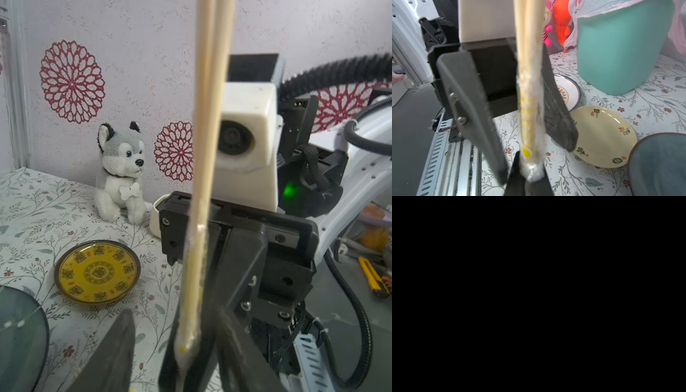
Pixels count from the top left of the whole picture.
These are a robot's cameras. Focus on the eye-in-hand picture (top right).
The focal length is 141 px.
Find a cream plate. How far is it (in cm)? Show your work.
Pixel: (602, 135)
Opposite edges: (602, 107), (607, 168)
Size in the image = √((607 - 602)² + (168 - 107)²) = 61 px
Real size ≈ 14.4 cm
Distance = focal length × real size / size in the image = 141 × 14.4 / 61 = 33.3 cm
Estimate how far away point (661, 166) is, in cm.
25.7
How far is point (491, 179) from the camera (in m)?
0.298
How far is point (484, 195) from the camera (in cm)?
27.8
